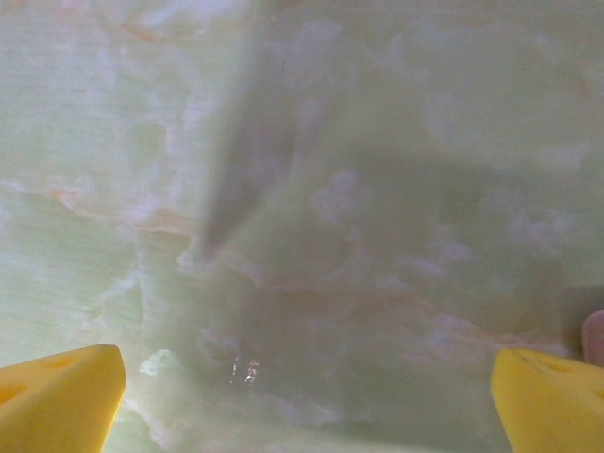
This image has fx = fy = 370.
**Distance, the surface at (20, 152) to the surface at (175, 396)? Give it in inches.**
3.3 inches

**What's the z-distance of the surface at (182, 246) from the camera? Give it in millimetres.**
Approximately 103 millimetres.

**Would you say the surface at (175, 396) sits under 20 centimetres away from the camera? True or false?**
true

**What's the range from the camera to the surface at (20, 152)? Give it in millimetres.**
107 millimetres or so.

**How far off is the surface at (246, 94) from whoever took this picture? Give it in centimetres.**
Somewhere near 9.7 centimetres.

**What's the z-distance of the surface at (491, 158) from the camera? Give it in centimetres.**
Approximately 9.1 centimetres.

